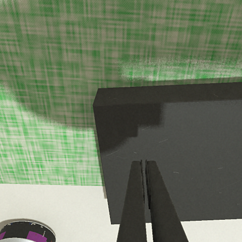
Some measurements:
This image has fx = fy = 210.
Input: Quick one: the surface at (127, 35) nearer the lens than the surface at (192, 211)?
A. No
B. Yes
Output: B
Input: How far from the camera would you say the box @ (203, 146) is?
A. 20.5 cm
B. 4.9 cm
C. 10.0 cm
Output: A
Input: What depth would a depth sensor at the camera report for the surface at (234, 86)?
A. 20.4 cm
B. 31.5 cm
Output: A
